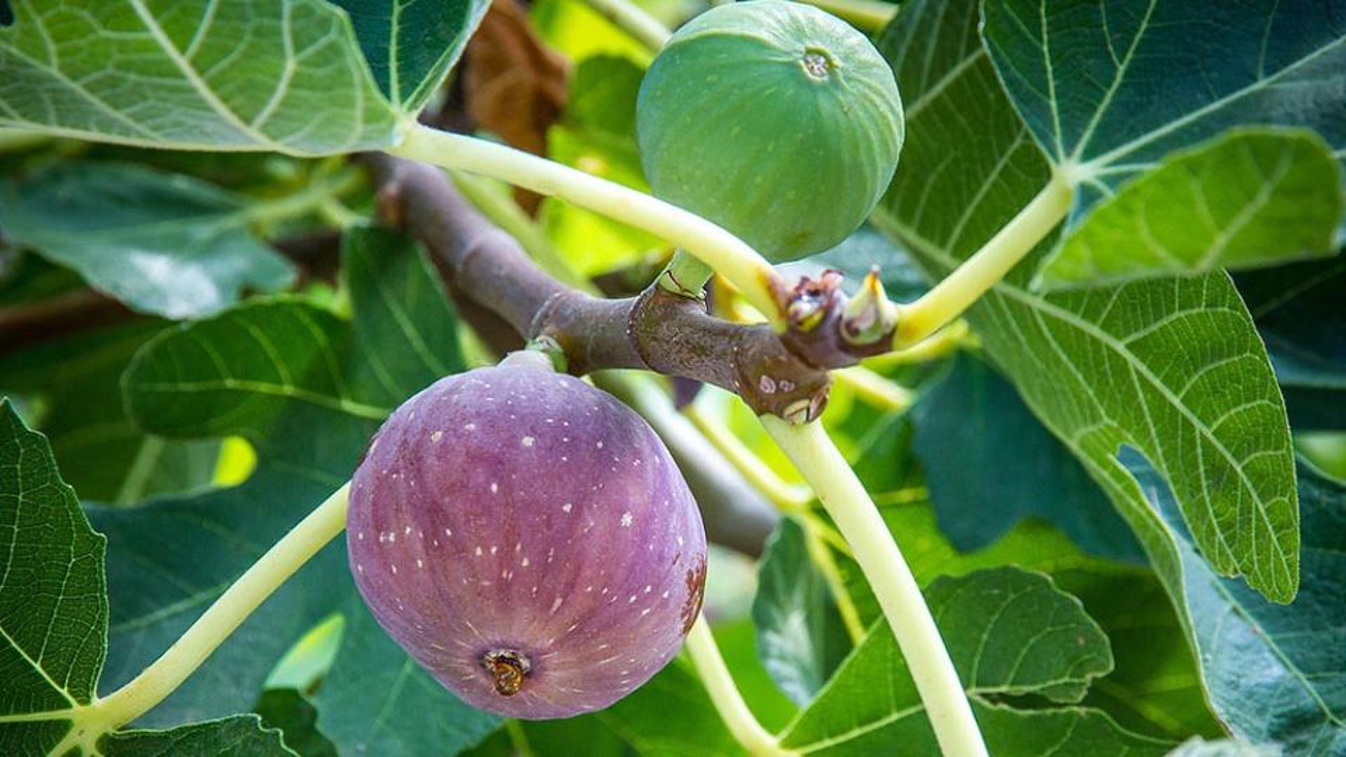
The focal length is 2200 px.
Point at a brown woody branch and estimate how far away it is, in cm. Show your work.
Location: (626, 318)
Edge pixels: (382, 213), (827, 386)
Span in the image = √((827 - 382)² + (386 - 213)²) = 477 px
Actual span ≈ 7.0 cm
Depth = focal length × actual span / span in the image = 2200 × 7.0 / 477 = 32.3 cm
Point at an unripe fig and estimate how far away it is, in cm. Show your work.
Location: (526, 541)
Edge pixels: (389, 418), (666, 662)
Span in the image = √((666 - 389)² + (662 - 418)²) = 369 px
Actual span ≈ 4.9 cm
Depth = focal length × actual span / span in the image = 2200 × 4.9 / 369 = 29.2 cm
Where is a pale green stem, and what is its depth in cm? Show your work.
Location: (607, 205)
Edge pixels: (411, 126), (781, 283)
Span in the image = √((781 - 411)² + (283 - 126)²) = 402 px
Actual span ≈ 5.4 cm
Depth = focal length × actual span / span in the image = 2200 × 5.4 / 402 = 29.6 cm
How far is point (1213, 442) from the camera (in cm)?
32.8
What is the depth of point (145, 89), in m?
0.300
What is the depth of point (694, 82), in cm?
30.0
